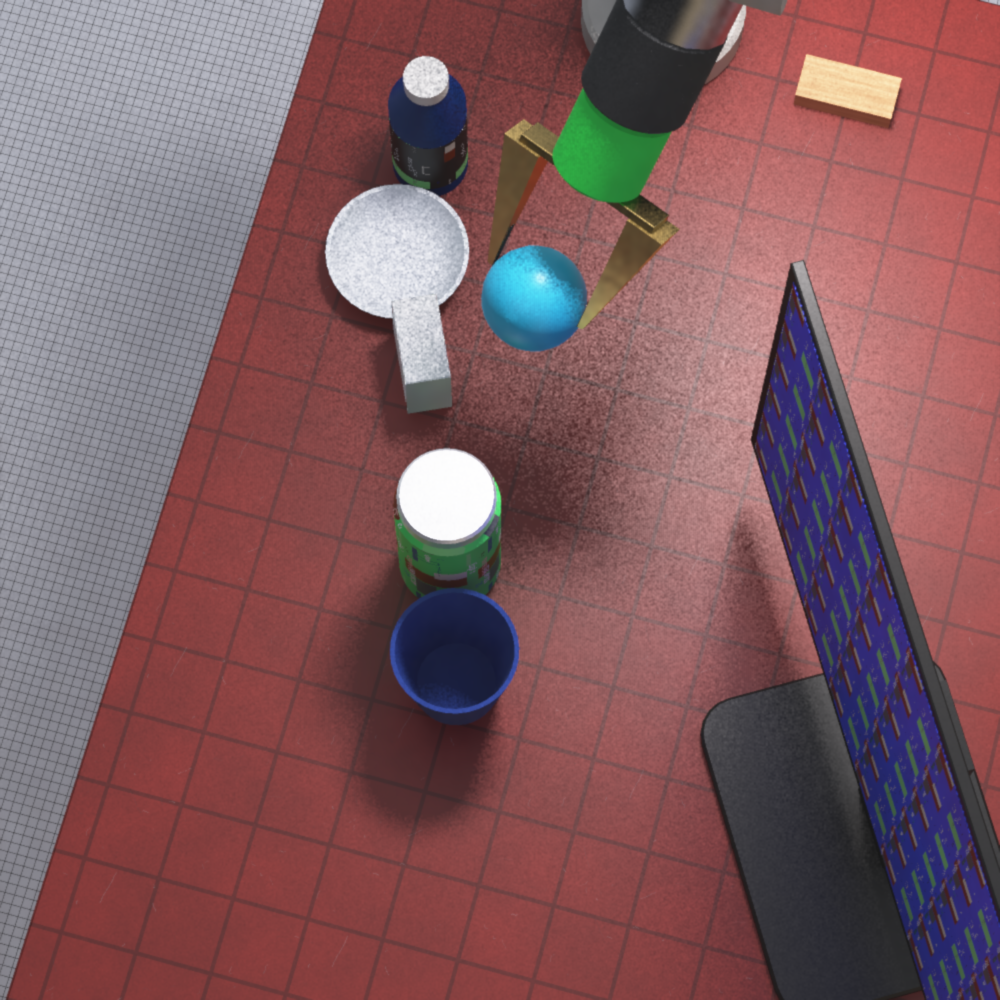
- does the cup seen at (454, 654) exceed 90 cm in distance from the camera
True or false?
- true
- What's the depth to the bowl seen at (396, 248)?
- about 231 cm
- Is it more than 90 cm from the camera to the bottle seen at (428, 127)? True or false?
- true
